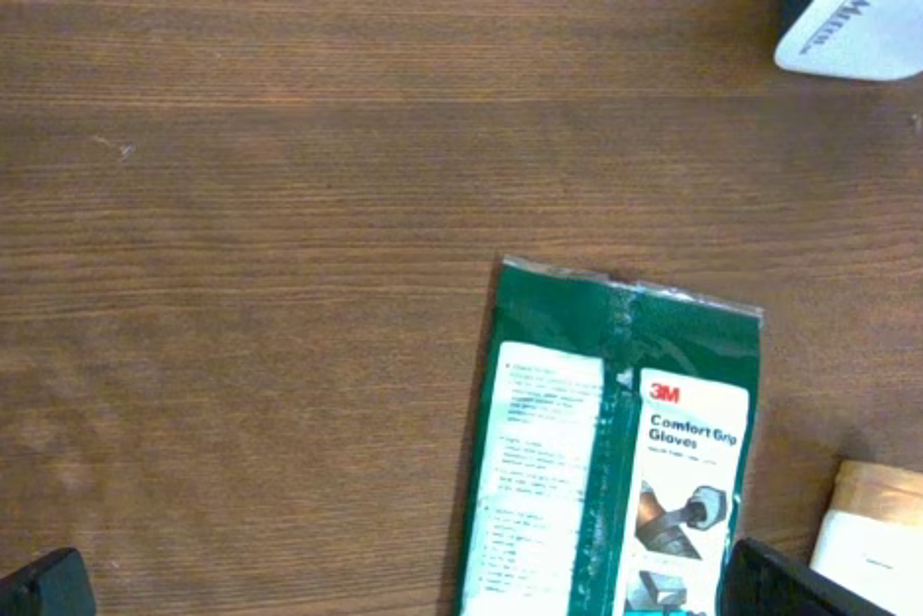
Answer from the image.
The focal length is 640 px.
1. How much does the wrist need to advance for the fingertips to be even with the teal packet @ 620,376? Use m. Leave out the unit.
0.208
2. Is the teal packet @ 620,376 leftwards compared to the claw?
No
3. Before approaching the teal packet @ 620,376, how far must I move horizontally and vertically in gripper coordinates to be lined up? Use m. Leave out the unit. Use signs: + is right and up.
(0.104, -0.076)
